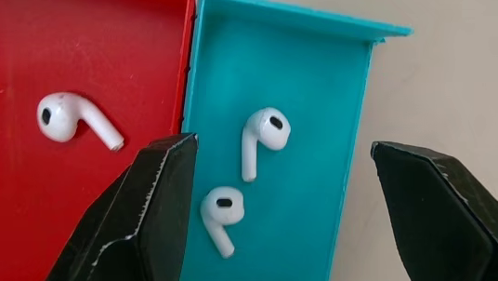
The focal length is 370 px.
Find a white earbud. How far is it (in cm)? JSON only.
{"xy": [59, 110], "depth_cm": 13.2}
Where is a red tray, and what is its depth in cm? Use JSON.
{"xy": [105, 37], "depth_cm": 13.7}
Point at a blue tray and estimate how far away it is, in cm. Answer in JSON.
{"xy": [262, 54], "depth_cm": 14.4}
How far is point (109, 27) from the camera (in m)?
0.137
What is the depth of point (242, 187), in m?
0.151
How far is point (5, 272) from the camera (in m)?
0.145
